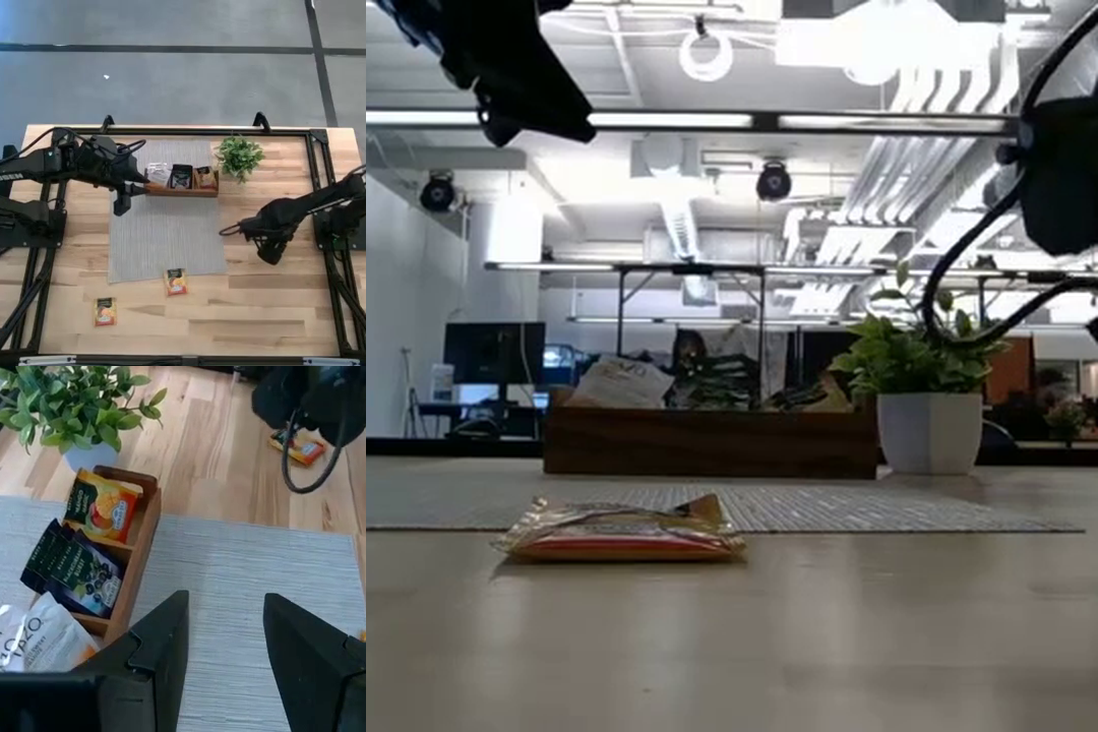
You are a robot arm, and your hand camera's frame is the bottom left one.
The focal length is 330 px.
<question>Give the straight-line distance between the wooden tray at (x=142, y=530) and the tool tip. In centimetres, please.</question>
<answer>24.2 cm</answer>
